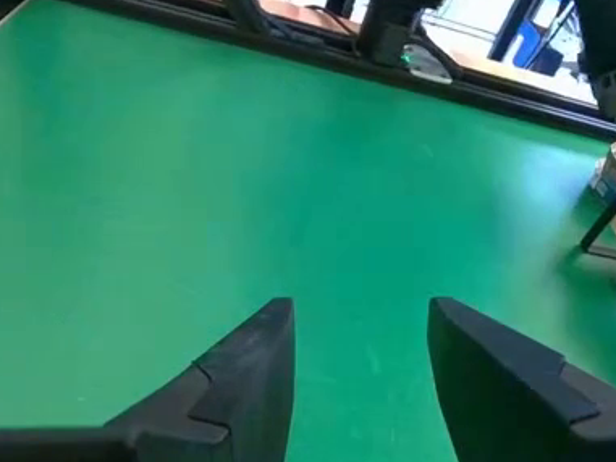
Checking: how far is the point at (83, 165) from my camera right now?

about 35.0 cm

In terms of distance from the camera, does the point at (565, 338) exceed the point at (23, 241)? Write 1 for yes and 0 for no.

1

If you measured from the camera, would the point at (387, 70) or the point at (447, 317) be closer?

the point at (447, 317)

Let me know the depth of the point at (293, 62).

about 57.3 cm

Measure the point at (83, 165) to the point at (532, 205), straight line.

about 37.6 cm

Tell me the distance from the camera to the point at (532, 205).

about 47.5 cm

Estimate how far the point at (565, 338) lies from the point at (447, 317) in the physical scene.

about 30.3 cm

